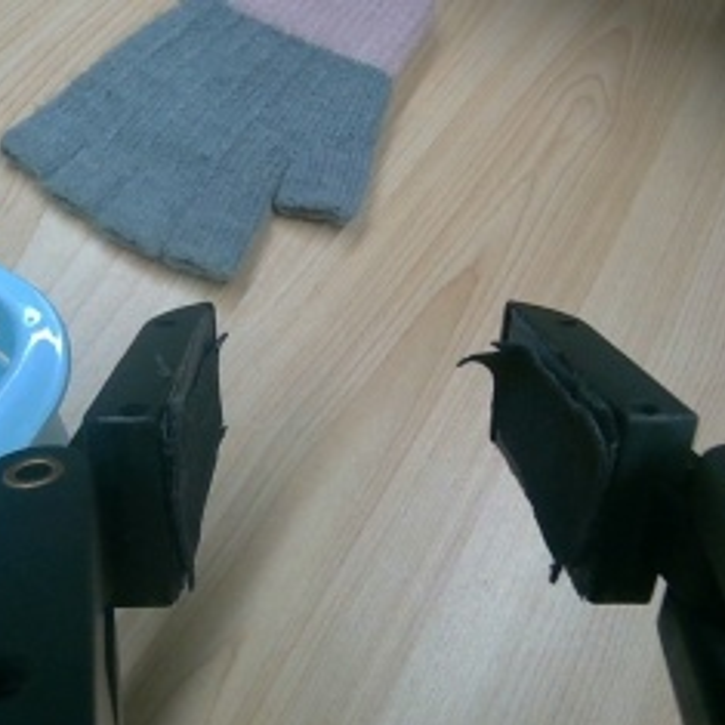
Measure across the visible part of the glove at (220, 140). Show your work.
True span ≈ 12.6 cm
Edge pixels: (4, 140), (374, 140)
Span in pixels = 374 − 4 = 370 px
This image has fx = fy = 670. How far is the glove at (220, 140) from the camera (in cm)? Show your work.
Depth = focal length × true span ÷ span in pixels = 670 × 12.6 ÷ 370 = 22.8 cm
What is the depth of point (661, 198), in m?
0.26
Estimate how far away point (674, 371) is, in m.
0.23
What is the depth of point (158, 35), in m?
0.25
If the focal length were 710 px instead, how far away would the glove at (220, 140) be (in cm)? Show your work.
Depth = focal length × true span ÷ span in pixels = 710 × 12.6 ÷ 370 = 24.2 cm
